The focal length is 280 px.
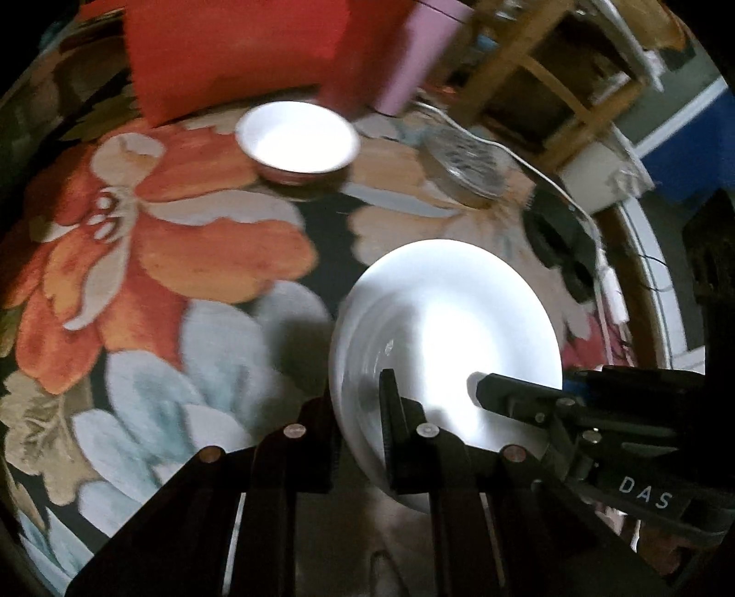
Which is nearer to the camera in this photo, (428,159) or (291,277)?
(291,277)

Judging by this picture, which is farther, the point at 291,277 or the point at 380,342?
the point at 291,277

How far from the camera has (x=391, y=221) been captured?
0.283m

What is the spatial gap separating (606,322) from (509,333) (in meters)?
0.534

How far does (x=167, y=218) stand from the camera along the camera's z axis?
0.194 m

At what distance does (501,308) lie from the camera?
0.127 m

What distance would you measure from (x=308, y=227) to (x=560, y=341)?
0.368m

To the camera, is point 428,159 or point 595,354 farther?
point 595,354

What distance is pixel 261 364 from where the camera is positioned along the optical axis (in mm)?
193

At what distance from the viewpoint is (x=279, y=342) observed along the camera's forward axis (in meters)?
0.203

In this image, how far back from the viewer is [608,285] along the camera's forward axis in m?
0.458

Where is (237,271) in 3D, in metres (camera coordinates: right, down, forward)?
(-0.102, -0.027, 0.207)

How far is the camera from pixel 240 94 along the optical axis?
0.802 ft

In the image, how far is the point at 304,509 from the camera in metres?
0.165

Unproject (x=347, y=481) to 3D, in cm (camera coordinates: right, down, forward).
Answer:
(-1.4, 13.4, 18.5)

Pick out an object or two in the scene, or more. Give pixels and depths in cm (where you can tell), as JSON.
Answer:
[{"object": "blue-and-white wall", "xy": [689, 115]}, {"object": "round desk", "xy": [193, 285], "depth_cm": 18.9}, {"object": "wooden chair", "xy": [557, 89]}]

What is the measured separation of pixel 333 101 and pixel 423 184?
0.158 m

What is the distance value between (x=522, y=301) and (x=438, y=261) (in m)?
0.047
